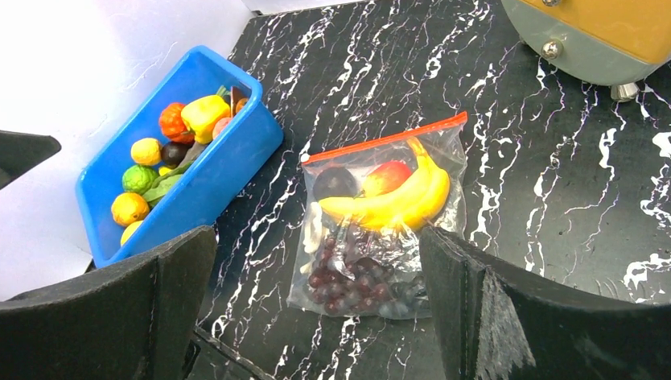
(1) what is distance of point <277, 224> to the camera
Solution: approx. 57.6 cm
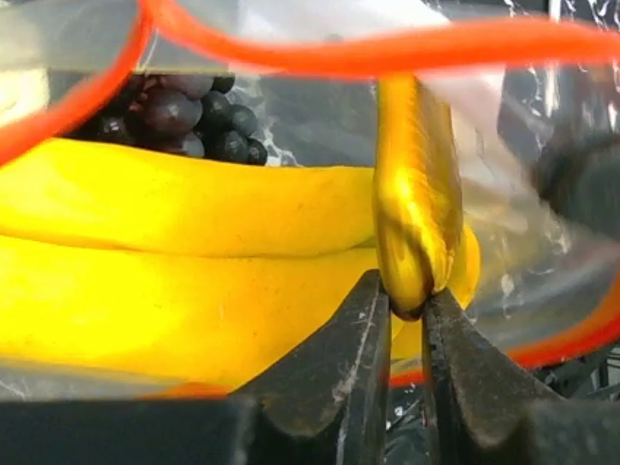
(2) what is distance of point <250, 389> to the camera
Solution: approx. 8.7 cm
